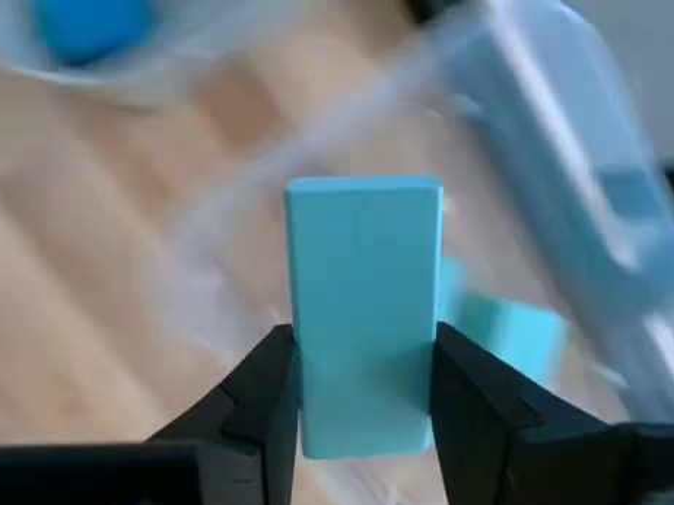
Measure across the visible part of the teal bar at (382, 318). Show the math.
Real span ≈ 2.8 cm
Edge pixels: (293, 318), (439, 318)
Apparent span = 439 − 293 = 146 px
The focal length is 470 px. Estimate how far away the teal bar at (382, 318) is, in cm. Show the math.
Distance = focal length × real span ÷ apparent span = 470 × 2.8 ÷ 146 = 9.0 cm
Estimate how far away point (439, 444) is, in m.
0.082
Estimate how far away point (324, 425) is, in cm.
9.9
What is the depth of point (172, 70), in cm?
19.3
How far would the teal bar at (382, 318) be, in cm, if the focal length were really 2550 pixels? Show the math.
Distance = focal length × real span ÷ apparent span = 2550 × 2.8 ÷ 146 = 48.9 cm
